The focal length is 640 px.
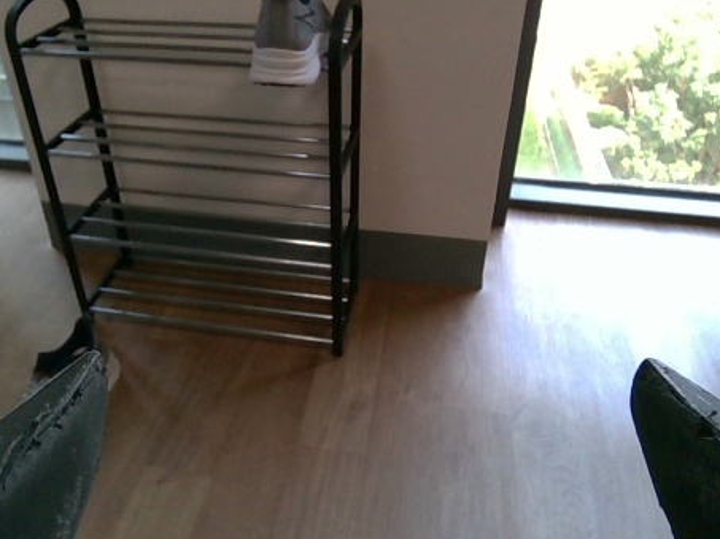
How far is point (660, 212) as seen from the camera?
147.2 cm

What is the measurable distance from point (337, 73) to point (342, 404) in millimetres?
507

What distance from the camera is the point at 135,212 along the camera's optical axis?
119.9 cm

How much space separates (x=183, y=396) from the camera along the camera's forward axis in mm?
1004

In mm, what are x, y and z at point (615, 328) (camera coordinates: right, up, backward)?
(463, -105, -1186)

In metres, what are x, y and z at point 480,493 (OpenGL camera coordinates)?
(0.163, -0.305, -0.893)

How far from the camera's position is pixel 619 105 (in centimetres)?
141.3

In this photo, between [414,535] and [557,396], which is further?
[557,396]

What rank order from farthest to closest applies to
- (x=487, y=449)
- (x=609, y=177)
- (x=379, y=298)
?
1. (x=609, y=177)
2. (x=379, y=298)
3. (x=487, y=449)

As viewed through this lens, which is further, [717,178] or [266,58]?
[717,178]

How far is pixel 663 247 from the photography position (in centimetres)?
142.3

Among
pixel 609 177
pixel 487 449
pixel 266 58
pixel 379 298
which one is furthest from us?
pixel 609 177

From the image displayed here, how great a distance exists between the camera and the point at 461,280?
1.233 metres

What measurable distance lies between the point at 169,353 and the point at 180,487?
265 mm

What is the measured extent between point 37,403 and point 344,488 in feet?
2.816

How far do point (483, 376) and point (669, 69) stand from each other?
0.800 meters

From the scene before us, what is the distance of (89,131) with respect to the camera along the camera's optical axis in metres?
1.109

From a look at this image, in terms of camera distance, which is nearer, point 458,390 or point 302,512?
point 302,512

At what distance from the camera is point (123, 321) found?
113.5 cm

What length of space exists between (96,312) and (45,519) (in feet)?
3.821

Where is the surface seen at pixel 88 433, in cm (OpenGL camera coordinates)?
(-3.9, -2.3, -8.9)

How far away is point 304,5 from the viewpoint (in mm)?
763

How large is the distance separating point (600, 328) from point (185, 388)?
2.429 feet
